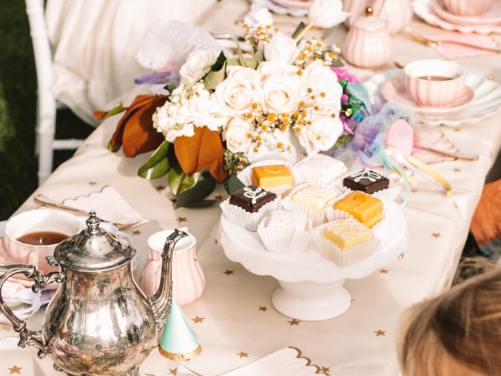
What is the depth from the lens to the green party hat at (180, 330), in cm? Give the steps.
Opposite edges: (171, 302), (200, 352)
Physical span parallel to the image plane ≈ 11.4 cm
Apparent span = √((200 − 171)² + (352 − 302)²) = 58 px
Focal length ≈ 1240 px
Depth = focal length × physical span / apparent span = 1240 × 11.4 / 58 = 243.7 cm
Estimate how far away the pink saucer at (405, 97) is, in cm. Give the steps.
Opposite edges: (381, 92), (473, 98)
Physical span parallel to the image plane ≈ 26.4 cm
Apparent span = √((473 − 381)² + (98 − 92)²) = 92 px
Depth = focal length × physical span / apparent span = 1240 × 26.4 / 92 = 355.8 cm
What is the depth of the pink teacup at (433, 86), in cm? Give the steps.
Opposite edges: (405, 89), (471, 89)
Physical span parallel to the image plane ≈ 18.5 cm
Apparent span = 471 − 405 = 66 px
Depth = focal length × physical span / apparent span = 1240 × 18.5 / 66 = 347.6 cm
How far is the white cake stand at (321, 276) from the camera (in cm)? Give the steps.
Opposite edges: (220, 244), (406, 234)
Physical span parallel to the image plane ≈ 39.1 cm
Apparent span = √((406 − 220)² + (244 − 234)²) = 186 px
Depth = focal length × physical span / apparent span = 1240 × 39.1 / 186 = 260.7 cm
